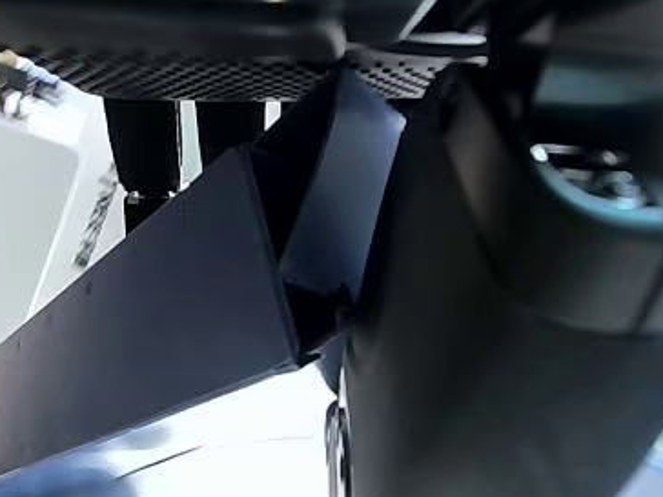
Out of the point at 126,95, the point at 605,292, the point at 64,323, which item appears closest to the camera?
the point at 605,292

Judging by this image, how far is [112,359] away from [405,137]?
7.4cm

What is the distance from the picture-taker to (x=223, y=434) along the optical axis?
0.362ft

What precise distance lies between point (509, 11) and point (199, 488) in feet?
0.516

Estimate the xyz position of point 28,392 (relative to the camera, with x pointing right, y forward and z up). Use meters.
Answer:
(-0.077, 0.129, -0.037)

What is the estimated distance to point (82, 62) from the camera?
2.82 inches

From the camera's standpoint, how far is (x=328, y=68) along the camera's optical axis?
3.32 inches

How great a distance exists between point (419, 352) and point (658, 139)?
0.030 meters

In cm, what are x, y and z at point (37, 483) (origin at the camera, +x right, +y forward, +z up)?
(-8.2, 14.1, -6.5)

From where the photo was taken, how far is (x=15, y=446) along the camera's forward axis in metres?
0.132

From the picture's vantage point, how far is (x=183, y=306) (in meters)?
0.086

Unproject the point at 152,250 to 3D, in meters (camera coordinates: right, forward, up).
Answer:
(-0.031, 0.091, 0.000)

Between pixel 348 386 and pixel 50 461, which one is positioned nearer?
pixel 348 386

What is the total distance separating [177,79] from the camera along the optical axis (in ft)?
0.276

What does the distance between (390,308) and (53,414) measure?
9.8cm

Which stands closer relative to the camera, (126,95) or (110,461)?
(126,95)

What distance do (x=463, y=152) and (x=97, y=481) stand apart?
140 millimetres

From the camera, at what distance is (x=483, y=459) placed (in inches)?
2.31

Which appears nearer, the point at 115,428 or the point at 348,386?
the point at 348,386

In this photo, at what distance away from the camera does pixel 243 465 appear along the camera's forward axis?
142 millimetres

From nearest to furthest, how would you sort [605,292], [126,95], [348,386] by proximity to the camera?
[605,292]
[348,386]
[126,95]

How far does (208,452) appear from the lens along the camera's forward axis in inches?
5.04
